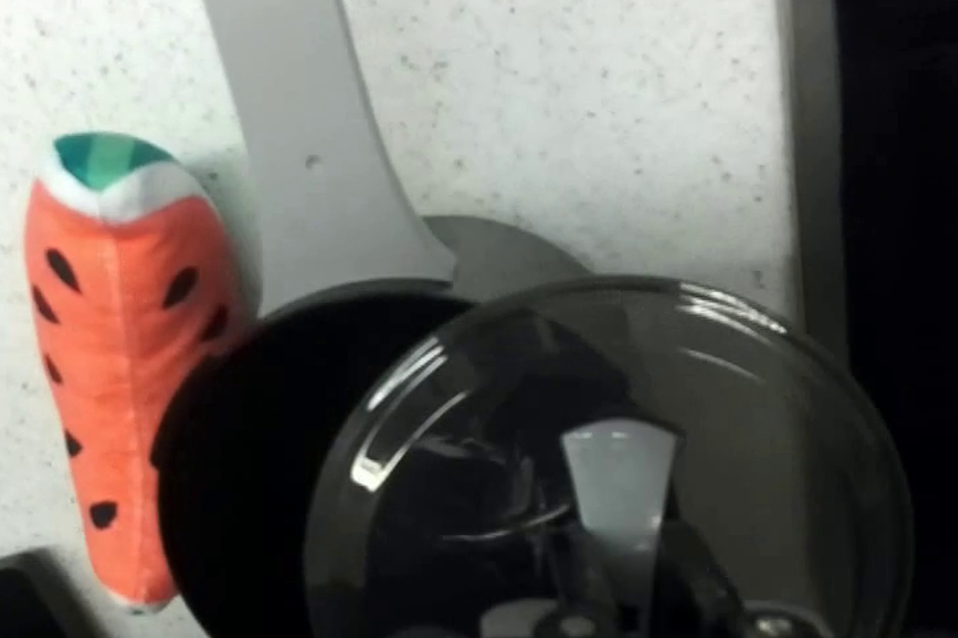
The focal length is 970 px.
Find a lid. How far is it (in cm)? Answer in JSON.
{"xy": [617, 399], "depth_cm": 16.0}
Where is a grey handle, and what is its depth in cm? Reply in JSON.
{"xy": [346, 234], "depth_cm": 18.5}
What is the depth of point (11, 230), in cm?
26.3
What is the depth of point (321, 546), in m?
0.174
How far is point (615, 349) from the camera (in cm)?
15.9
